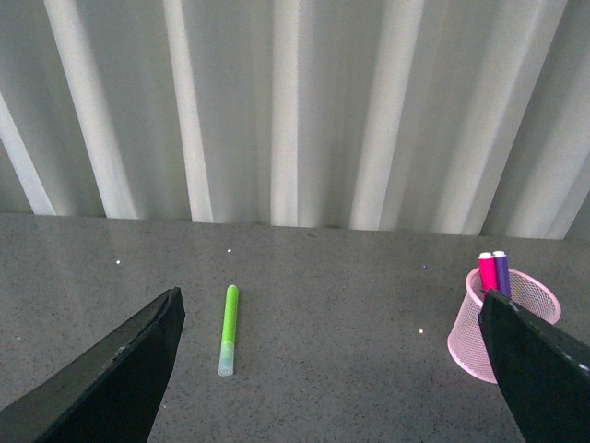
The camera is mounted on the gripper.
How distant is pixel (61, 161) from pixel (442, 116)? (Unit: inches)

It's about 25.7 inches.

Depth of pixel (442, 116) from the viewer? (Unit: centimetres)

It's about 59.5 centimetres away.

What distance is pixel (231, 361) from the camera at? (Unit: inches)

Roughly 16.1 inches from the viewpoint.

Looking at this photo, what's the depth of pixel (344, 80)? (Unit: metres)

I'd say 0.558 metres.

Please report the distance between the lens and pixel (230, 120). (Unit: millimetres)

I'd say 585 millimetres.

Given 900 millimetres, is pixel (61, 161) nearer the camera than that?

Yes.

